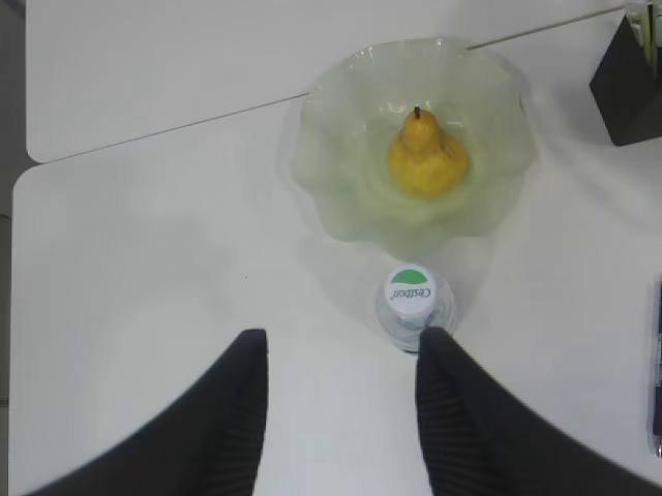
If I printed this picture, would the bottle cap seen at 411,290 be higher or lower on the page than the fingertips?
higher

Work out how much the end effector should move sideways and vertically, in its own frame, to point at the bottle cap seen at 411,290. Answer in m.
right by 0.044 and down by 0.069

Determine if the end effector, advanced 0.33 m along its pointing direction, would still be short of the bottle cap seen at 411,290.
nope

